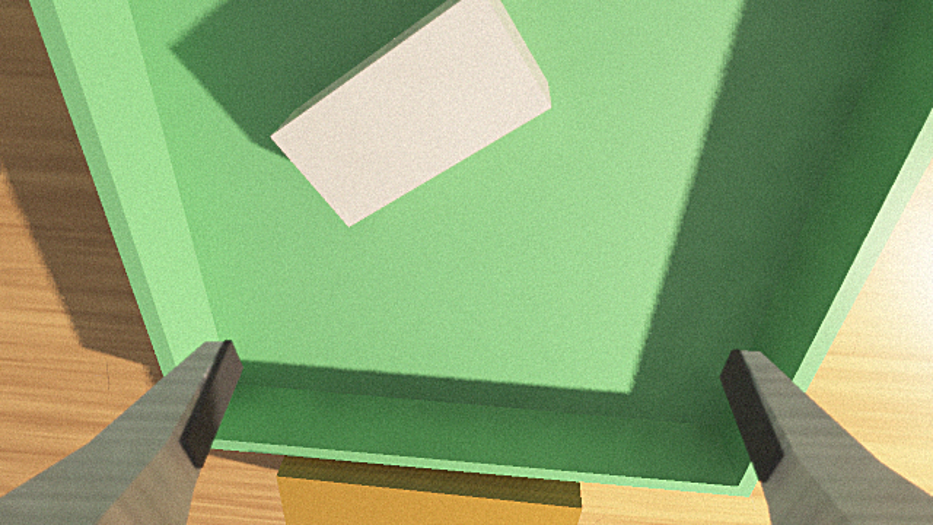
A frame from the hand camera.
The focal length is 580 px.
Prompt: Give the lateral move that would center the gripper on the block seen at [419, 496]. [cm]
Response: left by 2.0 centimetres

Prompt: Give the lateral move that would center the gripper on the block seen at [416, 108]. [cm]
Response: left by 1.6 centimetres

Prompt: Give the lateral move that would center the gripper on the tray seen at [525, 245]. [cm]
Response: right by 1.5 centimetres

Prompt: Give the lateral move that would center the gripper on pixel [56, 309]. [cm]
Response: left by 16.1 centimetres

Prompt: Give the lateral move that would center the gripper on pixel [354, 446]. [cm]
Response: left by 4.4 centimetres

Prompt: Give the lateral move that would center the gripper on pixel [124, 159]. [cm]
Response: left by 9.6 centimetres

